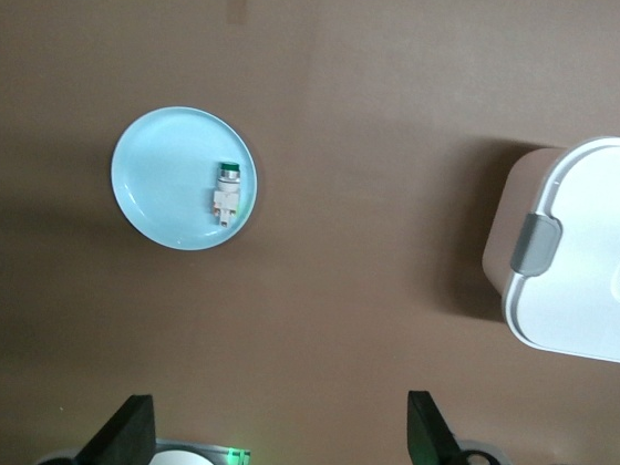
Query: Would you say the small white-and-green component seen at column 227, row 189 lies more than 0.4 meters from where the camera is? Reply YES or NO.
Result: YES
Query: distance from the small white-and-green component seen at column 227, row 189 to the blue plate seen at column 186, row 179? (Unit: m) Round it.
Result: 0.07
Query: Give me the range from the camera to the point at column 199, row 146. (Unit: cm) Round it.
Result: 55
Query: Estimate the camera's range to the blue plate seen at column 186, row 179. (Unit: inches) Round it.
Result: 22
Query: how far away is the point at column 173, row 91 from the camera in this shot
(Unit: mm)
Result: 536
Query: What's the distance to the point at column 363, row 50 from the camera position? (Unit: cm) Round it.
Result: 53
